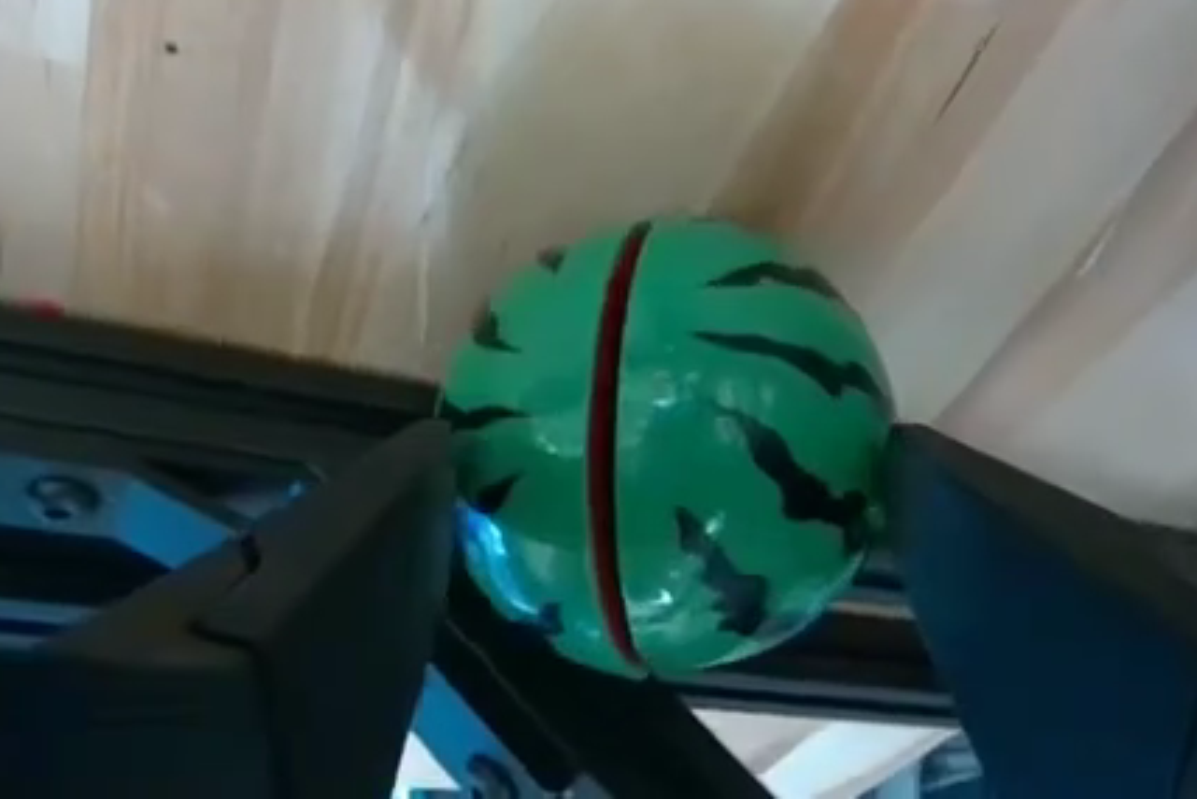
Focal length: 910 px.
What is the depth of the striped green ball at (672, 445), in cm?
11.2
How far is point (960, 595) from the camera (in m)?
0.089
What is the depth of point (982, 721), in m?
0.085
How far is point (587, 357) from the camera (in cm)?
10.7
